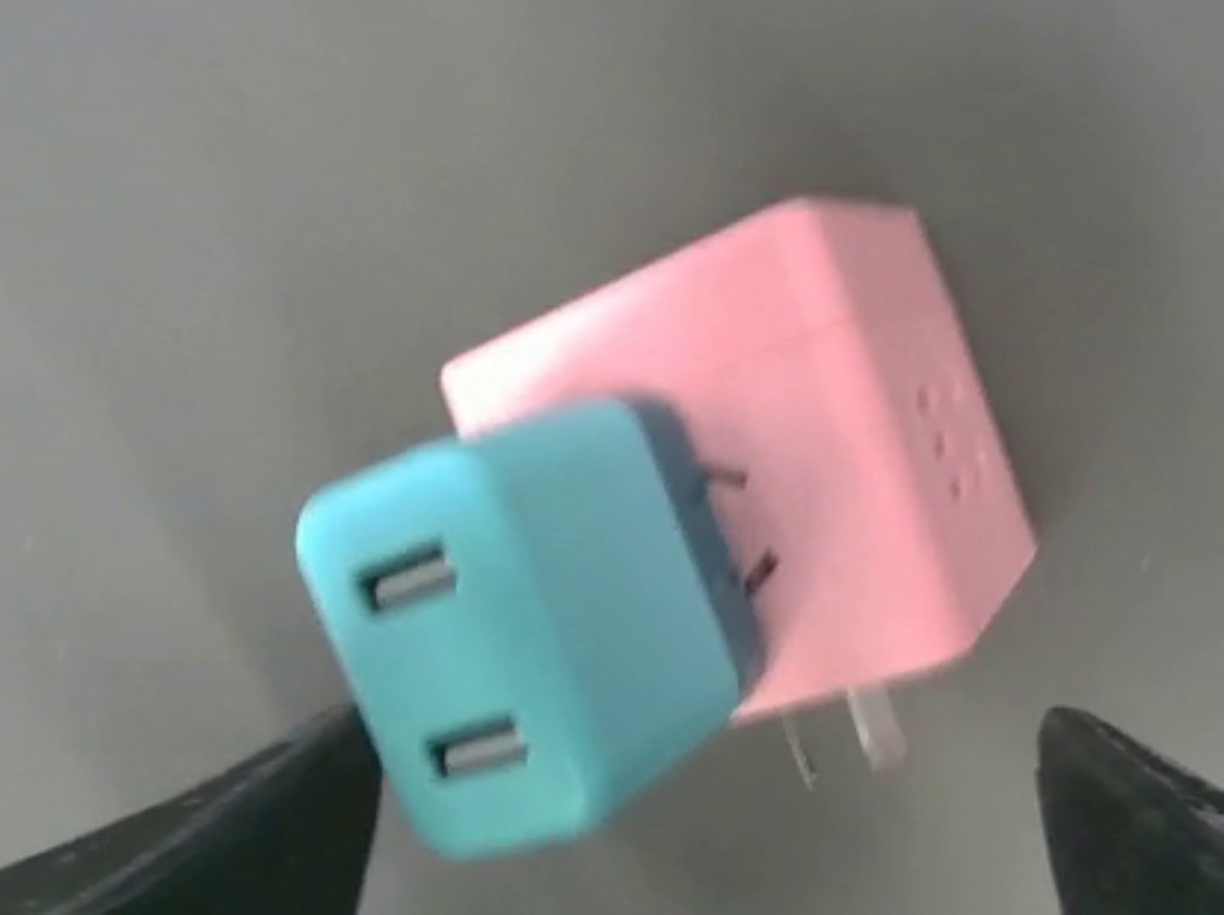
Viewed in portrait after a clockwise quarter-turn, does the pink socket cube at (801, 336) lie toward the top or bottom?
Bottom
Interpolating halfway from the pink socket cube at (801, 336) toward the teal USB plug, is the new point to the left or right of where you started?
Left
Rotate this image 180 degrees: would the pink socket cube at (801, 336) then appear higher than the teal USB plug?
No
